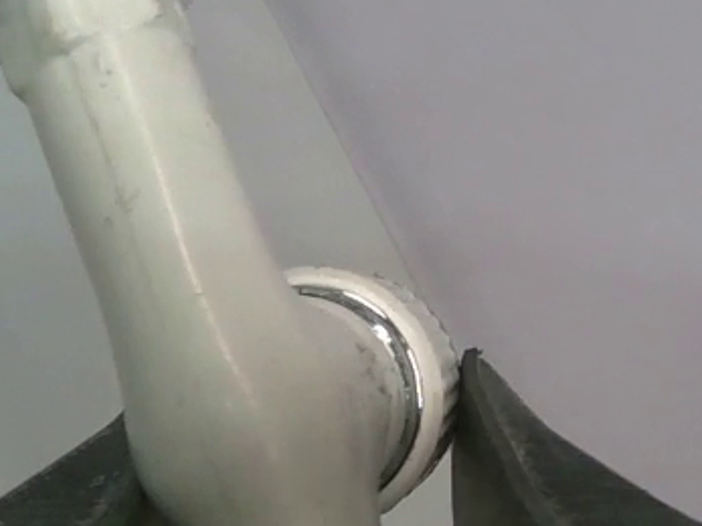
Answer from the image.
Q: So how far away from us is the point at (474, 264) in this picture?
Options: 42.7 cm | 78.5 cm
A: 78.5 cm
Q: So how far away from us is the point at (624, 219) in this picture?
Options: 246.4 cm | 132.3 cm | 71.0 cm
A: 71.0 cm
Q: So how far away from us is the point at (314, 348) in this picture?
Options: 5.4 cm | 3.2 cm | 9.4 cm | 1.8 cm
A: 9.4 cm
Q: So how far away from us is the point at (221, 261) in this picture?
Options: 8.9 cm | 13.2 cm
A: 8.9 cm
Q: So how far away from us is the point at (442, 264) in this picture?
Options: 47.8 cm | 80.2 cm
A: 80.2 cm
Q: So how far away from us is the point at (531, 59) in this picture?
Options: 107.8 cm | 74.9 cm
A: 74.9 cm
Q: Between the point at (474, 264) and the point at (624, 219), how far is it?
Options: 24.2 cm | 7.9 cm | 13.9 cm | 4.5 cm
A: 13.9 cm
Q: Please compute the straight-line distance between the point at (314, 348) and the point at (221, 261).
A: 1.4 cm.
